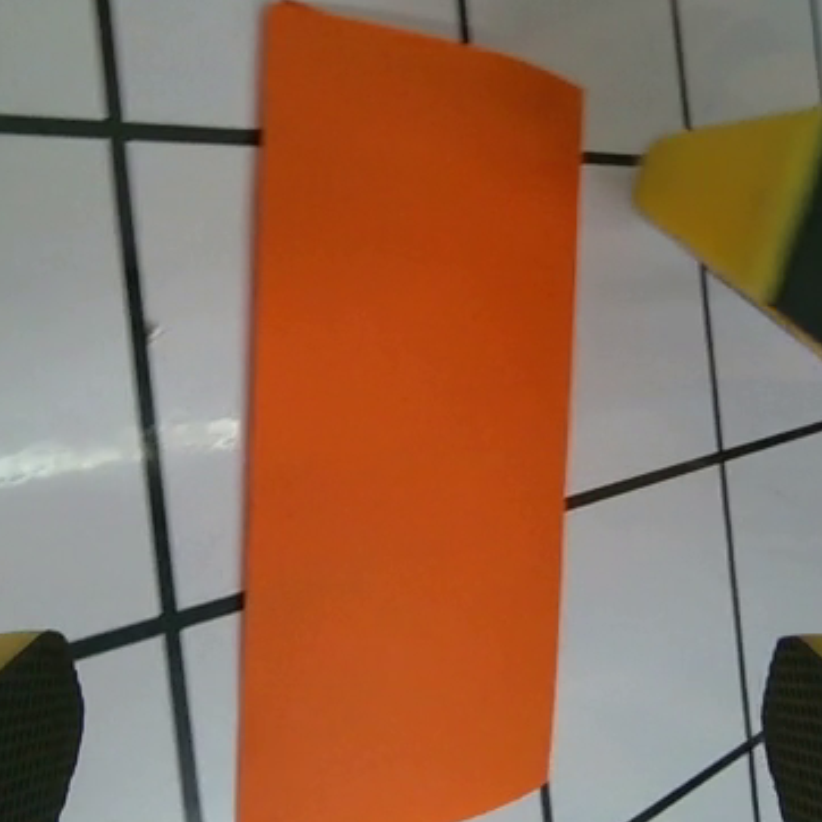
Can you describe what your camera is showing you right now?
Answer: I see a plain orange rectangular sheet lying on a surface of white tiles with dark grout lines. A yellow and black object pokes in from the right, and dark, textured fingertips show at the bottom corners.
Give me the side offset to the paper at (409,457), measured from the fingertips. I need it in centimeters. Return JSON. Count right as positive.
Answer: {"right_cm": -0.2}
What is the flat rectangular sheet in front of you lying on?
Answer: The sheet is lying on white tiles.
tcp to the paper at (409,457) along the approach axis, how far
I need it in centimeters. Return JSON.
Answer: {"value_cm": 11.8}
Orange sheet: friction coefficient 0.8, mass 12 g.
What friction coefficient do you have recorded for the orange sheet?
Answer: The recorded friction coefficient for the orange sheet is 0.8.
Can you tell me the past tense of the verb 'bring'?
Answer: The past tense of 'bring' is 'brought'.
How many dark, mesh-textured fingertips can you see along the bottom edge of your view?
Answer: I can see two of them.
